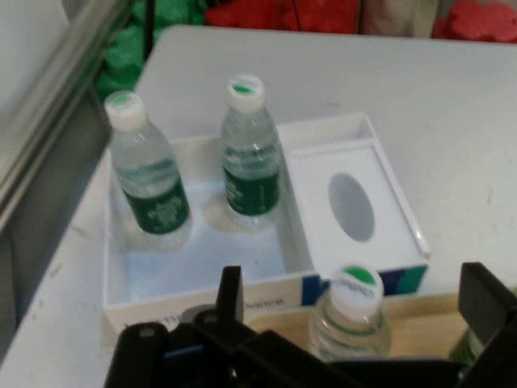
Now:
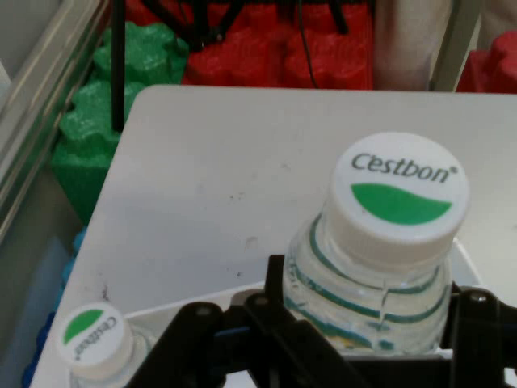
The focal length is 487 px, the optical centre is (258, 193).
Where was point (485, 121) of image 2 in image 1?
[422, 60]
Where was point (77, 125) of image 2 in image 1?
[117, 57]
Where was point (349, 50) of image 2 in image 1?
[334, 10]
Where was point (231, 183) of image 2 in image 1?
[226, 93]
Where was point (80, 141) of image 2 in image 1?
[119, 69]
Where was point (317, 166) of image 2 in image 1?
[290, 85]
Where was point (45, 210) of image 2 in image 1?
[88, 131]
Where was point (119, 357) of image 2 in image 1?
[139, 122]
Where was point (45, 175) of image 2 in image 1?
[89, 102]
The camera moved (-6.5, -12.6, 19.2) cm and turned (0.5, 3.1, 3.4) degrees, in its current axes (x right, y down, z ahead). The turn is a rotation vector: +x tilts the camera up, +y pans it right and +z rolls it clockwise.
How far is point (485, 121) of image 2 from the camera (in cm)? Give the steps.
Same point in image 1: (422, 60)
Lens distortion: small
Without the rotation = (422, 60) rotated by (-0.5, -3.1, -3.4) degrees = (385, 58)
Shift in x = 385 − 485 = -100 px
Pixels from centre = 385 − 258 = 127 px
Depth = (focal length × move right − pixels from centre × move ahead) / shift = (487 × (-6.5) − 127 × 19.2) / (-100) = (-3165.5 − 2438.4) / (-100) = -5603.9 / (-100) = 56.0 cm
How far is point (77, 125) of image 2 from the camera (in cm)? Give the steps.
Same point in image 1: (117, 57)
Lens distortion: small
Without the rotation = (117, 57) rotated by (-0.5, -3.1, -3.4) degrees = (80, 69)
Shift in y = 69 − 125 = -56 px
Pixels from centre = 69 − 193 = -124 px
Depth = (focal length × move down − pixels from centre × move ahead) / shift = (487 × (-12.6) − (-124) × 19.2) / (-56) = (-6136.2 − (-2380.8)) / (-56) = -3755.4 / (-56) = 67.1 cm
